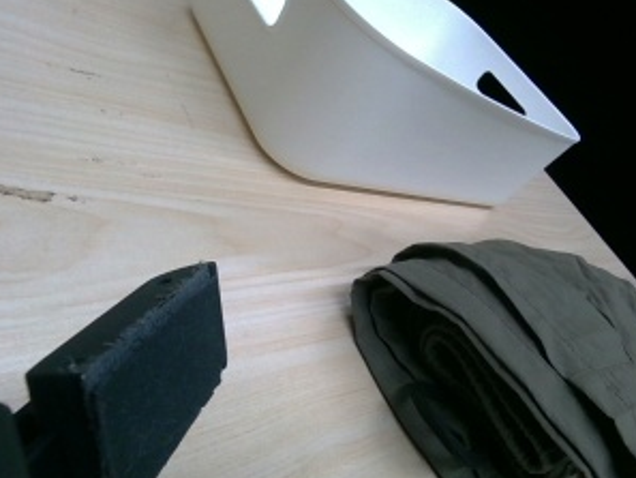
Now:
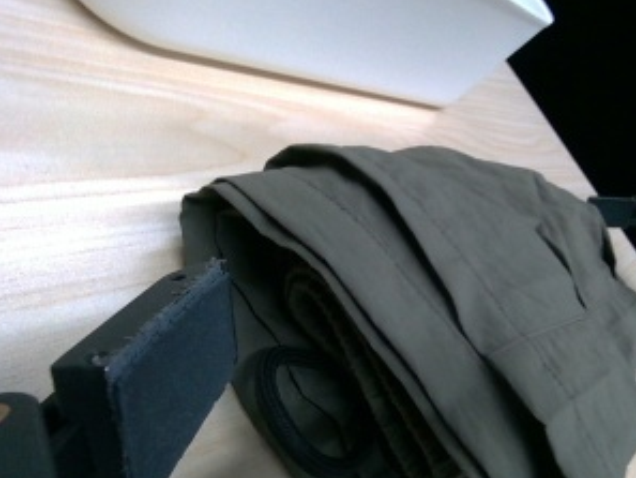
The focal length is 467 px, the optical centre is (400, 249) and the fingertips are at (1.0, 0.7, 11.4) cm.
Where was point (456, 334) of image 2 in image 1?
[546, 365]
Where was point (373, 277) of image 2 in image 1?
[490, 327]
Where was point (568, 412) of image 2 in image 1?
[628, 416]
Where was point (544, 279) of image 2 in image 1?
[599, 332]
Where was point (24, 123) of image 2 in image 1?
[255, 236]
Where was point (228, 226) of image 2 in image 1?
[378, 299]
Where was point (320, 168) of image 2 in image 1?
[437, 258]
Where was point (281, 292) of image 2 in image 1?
[416, 344]
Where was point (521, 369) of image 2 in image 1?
[592, 387]
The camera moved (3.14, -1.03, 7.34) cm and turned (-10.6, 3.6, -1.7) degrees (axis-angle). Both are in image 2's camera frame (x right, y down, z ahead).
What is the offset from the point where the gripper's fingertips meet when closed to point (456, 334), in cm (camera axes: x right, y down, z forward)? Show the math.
In image 1: (546, 365)
Lens distortion: small
Corrected for the turn = (546, 365) rotated by (10.6, -3.6, 1.7) degrees = (509, 279)
Shift in y = 279 - 334 = -55 px
Pixels from centre = 279 - 249 = 30 px
Depth = (focal length * move down - pixels from centre * move ahead) / shift = (467 * (-1.03) - 30 * 7.34) / (-55) = (-481.01 - 220.2) / (-55) = -701.21 / (-55) = 12.7 cm
Right of the camera = (x - centre x) * depth / focal length = (456 - 400) * 12.7 / 467 = 1.5 cm
Down from the camera = (y - centre y) * depth / focal length = (334 - 249) * 12.7 / 467 = 2.3 cm
Offset = (right, down, depth) - fingertips = (1.5, 2.3, 12.7) - (1.0, 0.7, 11.4) = (0.5, 1.6, 1.3) cm
Is that point where the fingertips would close? no
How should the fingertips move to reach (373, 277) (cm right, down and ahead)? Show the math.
In image 1: (490, 327)
Lens distortion: small
Corrected for the turn = (490, 327) rotated by (10.6, -3.6, 1.7) degrees = (458, 242)
Shift in x = 458 - 373 = 85 px
Pixels from centre = 458 - 400 = 58 px
Depth = (focal length * move right - pixels from centre * move ahead) / shift = (467 * 3.14 - 58 * 7.34) / 85 = (1466.38 - 425.72) / 85 = 1040.66 / 85 = 12.2 cm
Right of the camera = (x - centre x) * depth / focal length = (373 - 400) * 12.2 / 467 = -0.7 cm
Down from the camera = (y - centre y) * depth / focal length = (277 - 249) * 12.2 / 467 = 0.7 cm
Offset = (right, down, depth) - fingertips = (-0.7, 0.7, 12.2) - (1.0, 0.7, 11.4) = (-1.7, 0.0, 0.8) cm
Is that point where the fingertips would close? maybe
